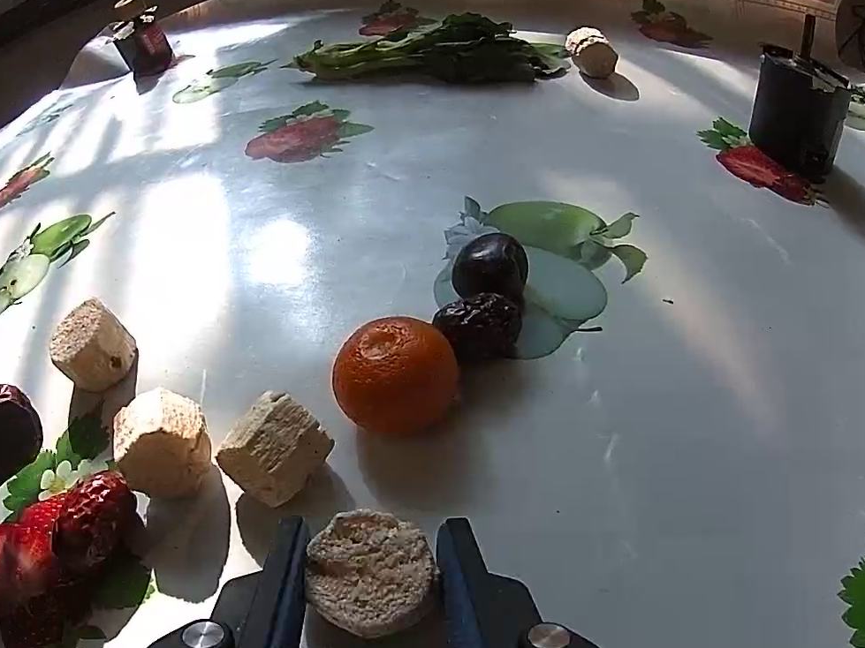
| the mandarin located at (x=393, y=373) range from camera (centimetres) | 13.5 |
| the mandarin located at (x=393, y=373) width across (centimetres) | 3.3 |
